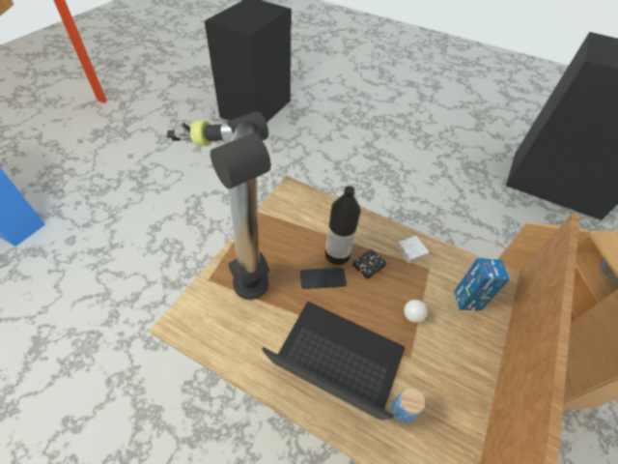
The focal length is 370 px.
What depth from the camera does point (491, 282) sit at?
1.022 m

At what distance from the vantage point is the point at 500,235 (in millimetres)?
2570

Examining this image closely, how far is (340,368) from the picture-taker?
1.005 m

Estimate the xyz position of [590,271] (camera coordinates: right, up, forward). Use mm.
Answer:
(1273, -177, 1659)

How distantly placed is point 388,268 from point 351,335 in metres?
0.288

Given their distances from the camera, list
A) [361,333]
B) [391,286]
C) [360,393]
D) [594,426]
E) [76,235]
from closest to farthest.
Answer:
1. [360,393]
2. [361,333]
3. [391,286]
4. [594,426]
5. [76,235]

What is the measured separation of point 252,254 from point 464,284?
0.649m

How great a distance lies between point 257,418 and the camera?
176.4 cm

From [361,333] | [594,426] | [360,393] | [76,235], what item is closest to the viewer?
[360,393]

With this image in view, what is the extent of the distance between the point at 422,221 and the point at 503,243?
0.559 metres

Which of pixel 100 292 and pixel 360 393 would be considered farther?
pixel 100 292

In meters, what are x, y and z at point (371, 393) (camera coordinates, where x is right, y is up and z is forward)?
(0.164, -0.427, 0.968)

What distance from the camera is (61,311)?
2053 mm

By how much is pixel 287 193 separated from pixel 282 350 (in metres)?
0.629

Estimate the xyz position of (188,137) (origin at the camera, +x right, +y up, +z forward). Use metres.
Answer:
(-0.375, 0.294, 1.144)

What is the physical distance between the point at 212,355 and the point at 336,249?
48.0 centimetres

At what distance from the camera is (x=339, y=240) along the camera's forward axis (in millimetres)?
1131

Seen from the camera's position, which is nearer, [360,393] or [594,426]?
[360,393]

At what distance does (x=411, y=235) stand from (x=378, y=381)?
1.815ft

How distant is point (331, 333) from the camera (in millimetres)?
1070

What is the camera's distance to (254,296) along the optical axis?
111.8cm

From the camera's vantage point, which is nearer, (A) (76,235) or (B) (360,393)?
(B) (360,393)

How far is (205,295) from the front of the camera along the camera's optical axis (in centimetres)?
114.0
